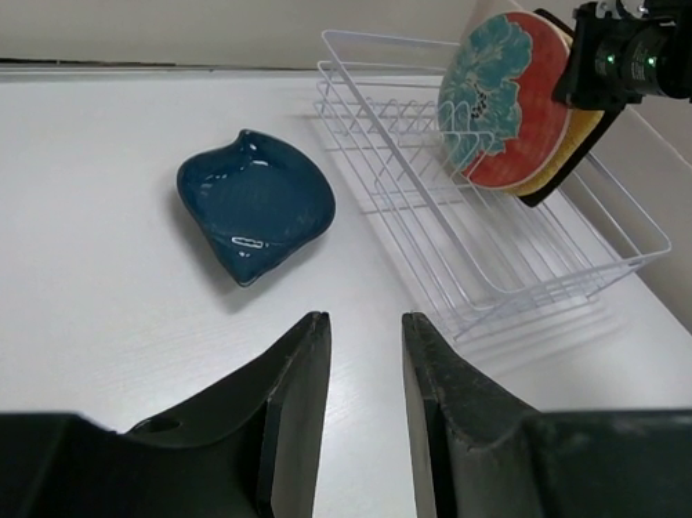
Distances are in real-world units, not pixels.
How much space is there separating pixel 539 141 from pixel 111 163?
47.1 cm

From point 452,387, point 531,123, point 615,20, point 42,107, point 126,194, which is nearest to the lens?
point 452,387

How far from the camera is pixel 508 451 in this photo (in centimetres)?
3.9

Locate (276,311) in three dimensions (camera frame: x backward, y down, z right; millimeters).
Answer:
(-513, 49, -64)

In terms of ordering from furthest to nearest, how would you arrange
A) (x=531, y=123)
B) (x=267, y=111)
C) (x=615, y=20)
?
1. (x=267, y=111)
2. (x=531, y=123)
3. (x=615, y=20)

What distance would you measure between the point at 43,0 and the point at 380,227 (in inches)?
16.90

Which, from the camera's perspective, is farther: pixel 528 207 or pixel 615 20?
pixel 528 207

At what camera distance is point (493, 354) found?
56.6 centimetres

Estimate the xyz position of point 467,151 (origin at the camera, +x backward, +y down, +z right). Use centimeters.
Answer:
(-71.5, -14.4, 16.3)

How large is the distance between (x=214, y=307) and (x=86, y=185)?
17.7cm

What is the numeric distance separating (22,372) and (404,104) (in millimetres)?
620

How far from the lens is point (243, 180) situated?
58.0 cm

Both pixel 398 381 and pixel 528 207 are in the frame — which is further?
pixel 528 207

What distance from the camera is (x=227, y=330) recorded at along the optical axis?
483mm

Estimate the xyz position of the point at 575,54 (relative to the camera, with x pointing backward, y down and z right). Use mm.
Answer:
(-506, -198, 222)

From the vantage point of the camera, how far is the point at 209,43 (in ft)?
2.360

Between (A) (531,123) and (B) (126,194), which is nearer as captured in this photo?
(B) (126,194)

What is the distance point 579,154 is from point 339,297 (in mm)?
344

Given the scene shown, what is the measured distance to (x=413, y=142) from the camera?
0.768 meters

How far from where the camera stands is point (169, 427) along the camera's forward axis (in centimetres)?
7.2

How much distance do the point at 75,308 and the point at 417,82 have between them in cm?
64.4

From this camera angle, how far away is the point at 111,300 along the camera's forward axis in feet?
1.529

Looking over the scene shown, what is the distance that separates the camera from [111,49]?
661 millimetres
